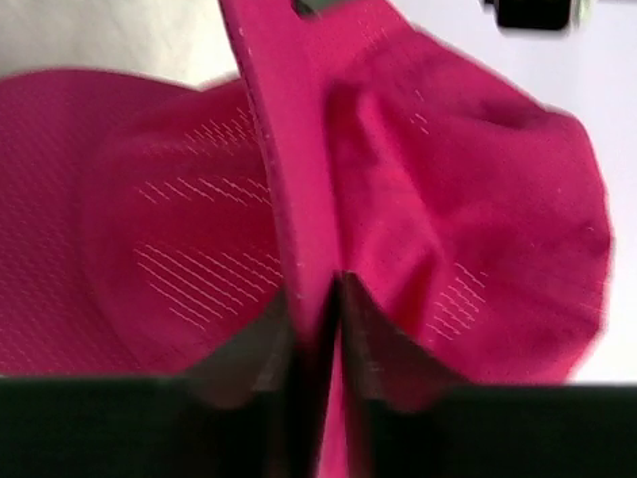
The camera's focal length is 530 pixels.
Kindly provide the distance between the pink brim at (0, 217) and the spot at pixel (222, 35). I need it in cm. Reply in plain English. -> Straight-line distance, the pink brim at (0, 217) to the spot at pixel (222, 35): 39.2 cm.
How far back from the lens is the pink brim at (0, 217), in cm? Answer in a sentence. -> From where the picture was taken, the pink brim at (0, 217) is about 22.9 cm away.
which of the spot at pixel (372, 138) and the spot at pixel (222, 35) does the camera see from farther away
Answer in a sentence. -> Depth comparison of the spot at pixel (372, 138) and the spot at pixel (222, 35): the farther is the spot at pixel (222, 35).
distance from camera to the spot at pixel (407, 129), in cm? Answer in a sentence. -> In this image, the depth of the spot at pixel (407, 129) is roughly 18.5 cm.
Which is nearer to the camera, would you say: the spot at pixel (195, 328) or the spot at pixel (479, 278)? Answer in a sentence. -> Weighing the spot at pixel (195, 328) against the spot at pixel (479, 278) for camera distance, the nearer is the spot at pixel (479, 278).
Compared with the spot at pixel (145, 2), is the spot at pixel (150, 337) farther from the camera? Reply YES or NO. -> NO
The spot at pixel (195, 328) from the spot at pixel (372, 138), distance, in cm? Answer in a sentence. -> A straight line from the spot at pixel (195, 328) to the spot at pixel (372, 138) would be 10.9 cm long.
